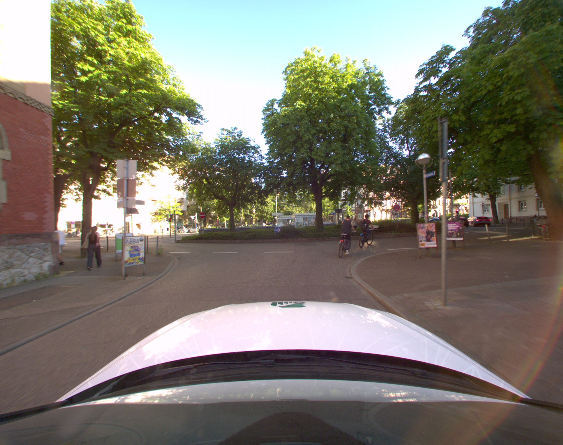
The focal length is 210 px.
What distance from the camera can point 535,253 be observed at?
7175mm

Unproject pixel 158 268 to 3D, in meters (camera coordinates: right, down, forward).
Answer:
(-4.82, 1.77, 8.02)

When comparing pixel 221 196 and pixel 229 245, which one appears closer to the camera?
pixel 229 245

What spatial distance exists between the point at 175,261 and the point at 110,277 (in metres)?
3.09

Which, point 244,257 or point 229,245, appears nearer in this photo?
point 244,257

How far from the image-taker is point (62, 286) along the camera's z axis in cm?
562

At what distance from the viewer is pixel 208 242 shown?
62.9 feet

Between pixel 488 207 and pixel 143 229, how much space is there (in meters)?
69.9

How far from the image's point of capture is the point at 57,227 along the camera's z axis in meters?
6.91

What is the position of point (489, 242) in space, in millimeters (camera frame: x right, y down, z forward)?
(10276, 1039, 10609)

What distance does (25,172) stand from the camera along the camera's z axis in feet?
19.9

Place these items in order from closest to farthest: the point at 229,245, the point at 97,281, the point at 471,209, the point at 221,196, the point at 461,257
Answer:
the point at 97,281
the point at 461,257
the point at 229,245
the point at 221,196
the point at 471,209

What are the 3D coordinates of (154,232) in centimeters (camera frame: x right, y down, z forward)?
(-3073, 269, 4944)

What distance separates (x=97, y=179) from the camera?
36.8 feet

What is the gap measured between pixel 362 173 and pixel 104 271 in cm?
2253

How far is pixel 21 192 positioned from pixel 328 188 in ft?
65.0

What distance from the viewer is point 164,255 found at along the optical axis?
11.5 m

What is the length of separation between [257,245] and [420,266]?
10638 mm

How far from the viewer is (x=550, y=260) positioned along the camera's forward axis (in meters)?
5.88

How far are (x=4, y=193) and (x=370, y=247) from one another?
13320 millimetres

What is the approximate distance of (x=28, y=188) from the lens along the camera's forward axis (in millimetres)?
6188

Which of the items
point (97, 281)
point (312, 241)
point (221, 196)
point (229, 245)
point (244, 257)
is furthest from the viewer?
point (221, 196)

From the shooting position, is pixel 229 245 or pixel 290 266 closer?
pixel 290 266
